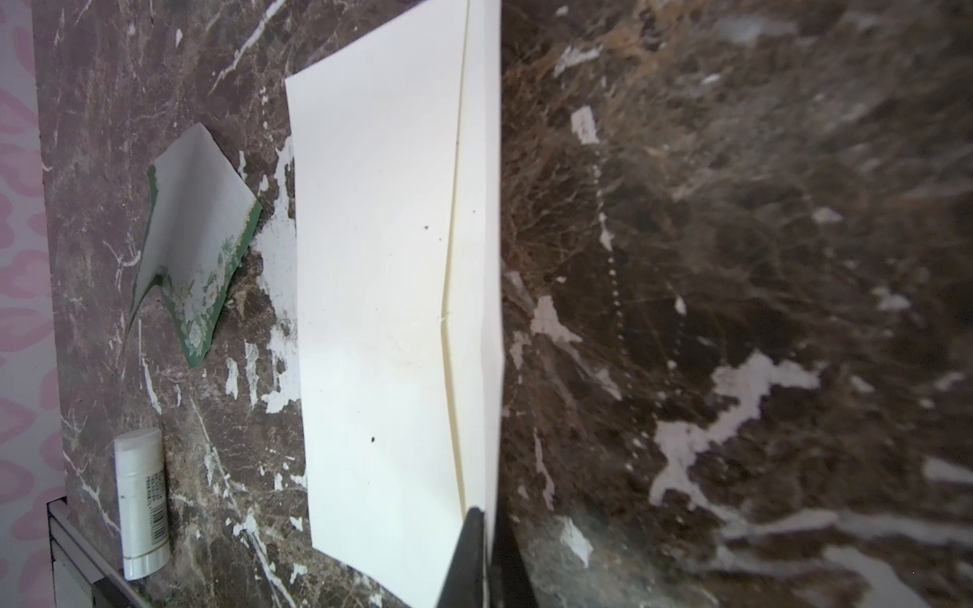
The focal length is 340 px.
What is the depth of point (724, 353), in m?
0.088
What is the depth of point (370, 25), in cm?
14.2
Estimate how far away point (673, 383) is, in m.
0.094
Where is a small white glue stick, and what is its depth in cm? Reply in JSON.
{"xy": [140, 476], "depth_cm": 24.8}
